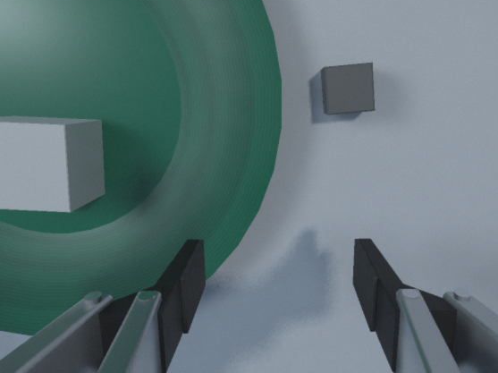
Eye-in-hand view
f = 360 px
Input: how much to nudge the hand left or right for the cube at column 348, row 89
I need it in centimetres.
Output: Best guess: 3 cm to the right.
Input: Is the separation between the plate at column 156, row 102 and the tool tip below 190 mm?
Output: Yes
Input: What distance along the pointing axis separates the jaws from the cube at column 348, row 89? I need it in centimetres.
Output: Close to 4 cm.
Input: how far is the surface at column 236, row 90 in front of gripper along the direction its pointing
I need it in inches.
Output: 2 in from the fingertips.
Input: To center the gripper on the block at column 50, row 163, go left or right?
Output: Left, that's it.
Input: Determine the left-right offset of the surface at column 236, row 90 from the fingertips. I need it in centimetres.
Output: It's 2 cm to the left.
